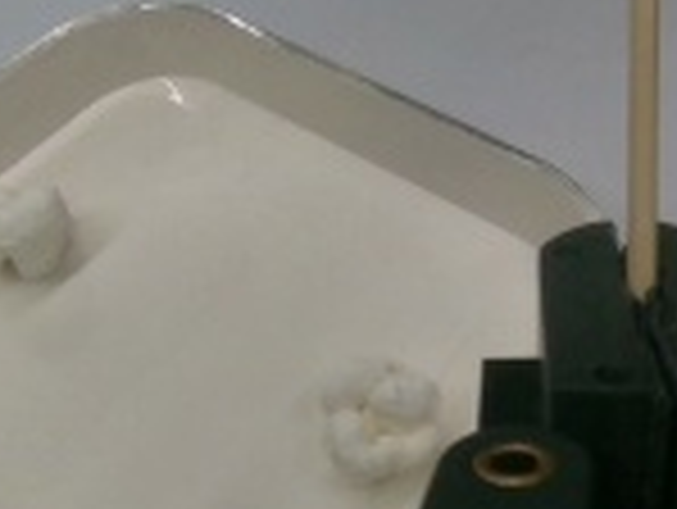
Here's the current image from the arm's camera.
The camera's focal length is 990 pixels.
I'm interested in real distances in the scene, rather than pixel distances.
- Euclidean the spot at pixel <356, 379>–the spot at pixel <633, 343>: 0.10 m
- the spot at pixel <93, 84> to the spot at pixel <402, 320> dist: 0.10 m
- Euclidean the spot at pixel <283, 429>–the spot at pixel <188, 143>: 0.08 m
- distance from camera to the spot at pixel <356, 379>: 0.18 m
